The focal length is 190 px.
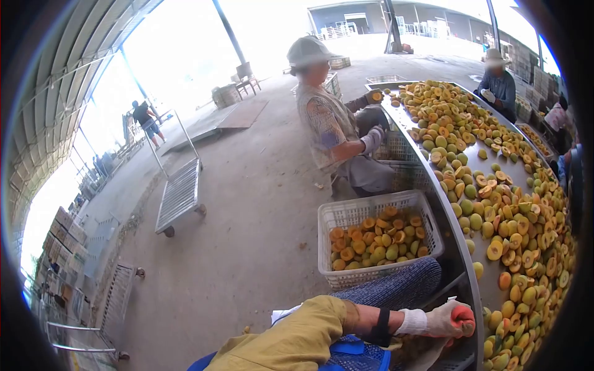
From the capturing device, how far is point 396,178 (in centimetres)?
101.7

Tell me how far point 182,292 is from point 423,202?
5.178ft

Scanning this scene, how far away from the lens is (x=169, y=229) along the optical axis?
1470 mm

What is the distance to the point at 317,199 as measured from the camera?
1314mm

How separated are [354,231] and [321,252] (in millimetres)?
257

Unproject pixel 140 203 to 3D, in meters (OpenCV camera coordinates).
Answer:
(-2.424, 0.178, 2.240)

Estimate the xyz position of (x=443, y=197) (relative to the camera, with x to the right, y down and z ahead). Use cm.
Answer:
(50.8, 1.7, 50.4)

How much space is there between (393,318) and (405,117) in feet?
3.770

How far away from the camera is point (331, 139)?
2.619ft

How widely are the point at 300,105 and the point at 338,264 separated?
78.8 centimetres

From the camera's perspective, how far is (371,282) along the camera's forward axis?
0.459m

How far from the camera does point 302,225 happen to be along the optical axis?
118.0 cm

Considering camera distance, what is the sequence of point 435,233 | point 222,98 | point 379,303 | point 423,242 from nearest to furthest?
point 379,303 → point 435,233 → point 423,242 → point 222,98

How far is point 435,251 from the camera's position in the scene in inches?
23.56

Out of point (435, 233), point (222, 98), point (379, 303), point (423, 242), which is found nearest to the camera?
point (379, 303)

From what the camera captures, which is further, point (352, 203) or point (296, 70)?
point (352, 203)

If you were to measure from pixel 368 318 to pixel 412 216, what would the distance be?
0.725m

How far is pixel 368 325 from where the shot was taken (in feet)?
0.921

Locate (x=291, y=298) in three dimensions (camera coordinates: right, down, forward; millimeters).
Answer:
(-20, 552, 876)

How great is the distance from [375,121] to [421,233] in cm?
74.4

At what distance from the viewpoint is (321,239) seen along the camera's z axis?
0.783 meters

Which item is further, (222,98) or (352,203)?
(222,98)

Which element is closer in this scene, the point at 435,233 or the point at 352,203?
the point at 435,233
